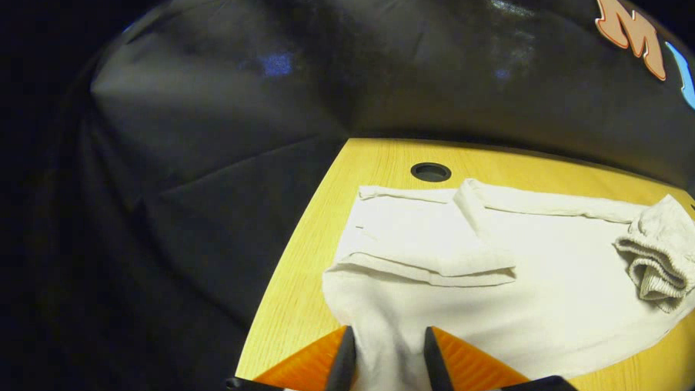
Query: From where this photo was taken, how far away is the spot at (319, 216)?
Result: Estimated at 27.2 centimeters.
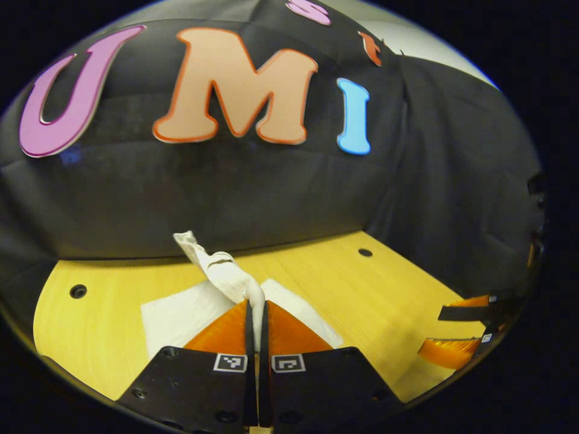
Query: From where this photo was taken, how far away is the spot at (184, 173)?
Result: Estimated at 27.2 centimeters.
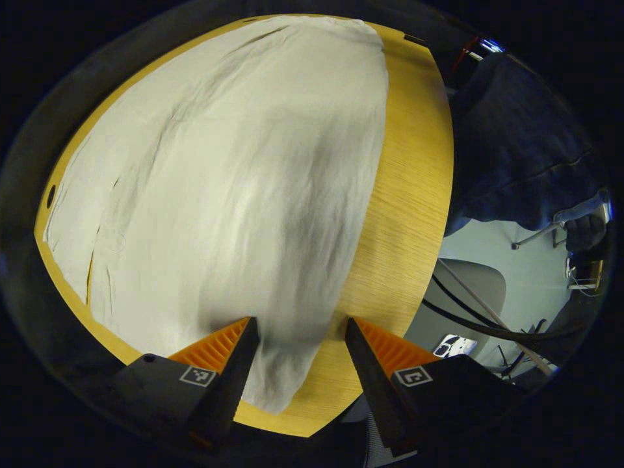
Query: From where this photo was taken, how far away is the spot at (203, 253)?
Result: Estimated at 13.0 centimeters.
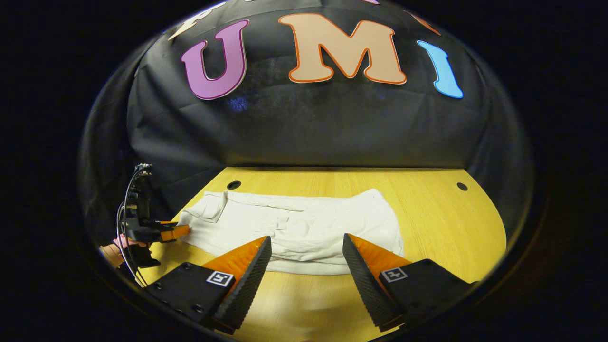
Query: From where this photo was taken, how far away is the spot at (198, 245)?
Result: Estimated at 26.8 centimeters.
